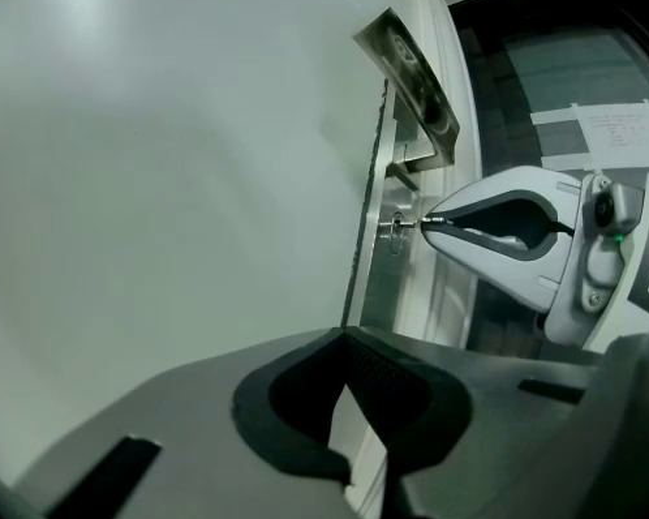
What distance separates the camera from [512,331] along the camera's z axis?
13.07 inches

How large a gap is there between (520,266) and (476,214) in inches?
1.88

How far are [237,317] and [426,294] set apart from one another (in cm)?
17.5

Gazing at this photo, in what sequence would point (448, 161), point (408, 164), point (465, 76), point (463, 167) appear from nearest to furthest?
point (448, 161) → point (408, 164) → point (463, 167) → point (465, 76)

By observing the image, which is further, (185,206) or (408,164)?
(408,164)

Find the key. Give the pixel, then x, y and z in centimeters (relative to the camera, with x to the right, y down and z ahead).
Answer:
[404,224], at (7.4, -3.1, 17.0)

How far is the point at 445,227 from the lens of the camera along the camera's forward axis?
12.6 cm

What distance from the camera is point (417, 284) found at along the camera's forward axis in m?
0.19

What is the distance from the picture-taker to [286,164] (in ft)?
0.35

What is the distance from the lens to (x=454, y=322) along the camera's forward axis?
21.3 centimetres

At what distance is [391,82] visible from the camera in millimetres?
82

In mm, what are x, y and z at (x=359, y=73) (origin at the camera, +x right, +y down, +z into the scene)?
(28, -170, 131)

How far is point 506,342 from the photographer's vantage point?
0.33 meters

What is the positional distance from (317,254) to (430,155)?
0.13 meters

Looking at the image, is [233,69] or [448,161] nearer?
[233,69]

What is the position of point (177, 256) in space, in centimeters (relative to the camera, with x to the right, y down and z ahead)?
(-6.6, 0.0, 7.9)

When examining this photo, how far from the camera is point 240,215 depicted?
9.5 centimetres

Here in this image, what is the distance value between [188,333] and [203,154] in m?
0.09
